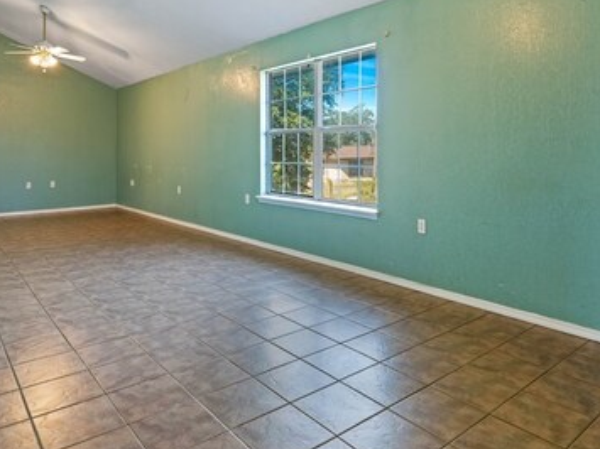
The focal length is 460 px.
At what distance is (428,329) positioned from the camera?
2.94m

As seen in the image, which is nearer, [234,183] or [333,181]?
[333,181]

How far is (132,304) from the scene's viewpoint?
3444mm

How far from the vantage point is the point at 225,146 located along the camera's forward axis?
19.2 ft

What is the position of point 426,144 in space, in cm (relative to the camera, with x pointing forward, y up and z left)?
(355, 65, -100)

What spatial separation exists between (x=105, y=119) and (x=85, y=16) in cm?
327

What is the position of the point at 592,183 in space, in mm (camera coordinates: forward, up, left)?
(2710, 260, -1749)

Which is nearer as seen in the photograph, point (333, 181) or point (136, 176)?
point (333, 181)

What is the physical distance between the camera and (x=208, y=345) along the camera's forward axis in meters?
2.74

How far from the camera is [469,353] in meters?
2.61

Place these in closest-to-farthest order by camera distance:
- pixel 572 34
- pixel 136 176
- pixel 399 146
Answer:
pixel 572 34 < pixel 399 146 < pixel 136 176

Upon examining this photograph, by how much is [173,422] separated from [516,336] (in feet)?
6.64

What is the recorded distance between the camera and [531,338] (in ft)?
9.22

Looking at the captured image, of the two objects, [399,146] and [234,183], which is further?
[234,183]

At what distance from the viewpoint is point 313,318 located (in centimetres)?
317

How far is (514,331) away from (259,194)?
3206mm

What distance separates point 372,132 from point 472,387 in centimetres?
241

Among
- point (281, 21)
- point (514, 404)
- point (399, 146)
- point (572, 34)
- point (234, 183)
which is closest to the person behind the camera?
point (514, 404)

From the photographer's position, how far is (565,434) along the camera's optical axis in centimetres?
189

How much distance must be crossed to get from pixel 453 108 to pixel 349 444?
8.05ft

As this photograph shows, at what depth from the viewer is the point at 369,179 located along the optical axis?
13.6 feet

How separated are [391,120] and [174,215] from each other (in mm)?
4373

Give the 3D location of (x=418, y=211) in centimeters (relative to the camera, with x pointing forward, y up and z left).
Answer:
(368, 12, -95)
